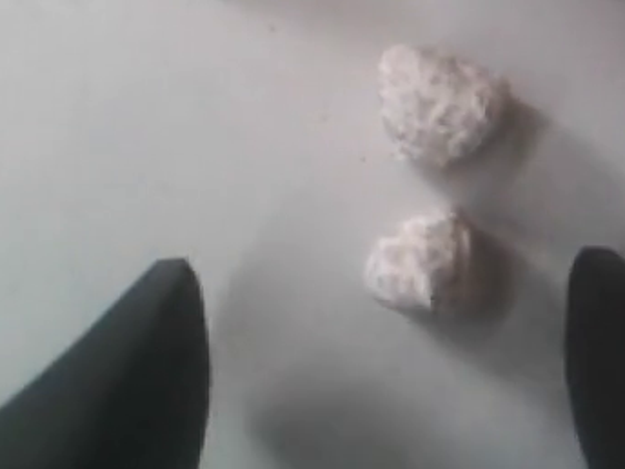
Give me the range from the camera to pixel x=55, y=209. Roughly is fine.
Somewhere near 14 cm.

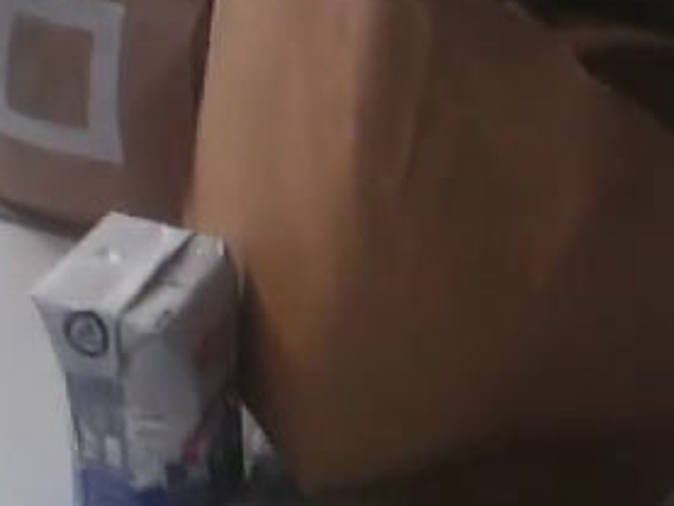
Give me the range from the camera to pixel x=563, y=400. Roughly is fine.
Somewhere near 32 cm.

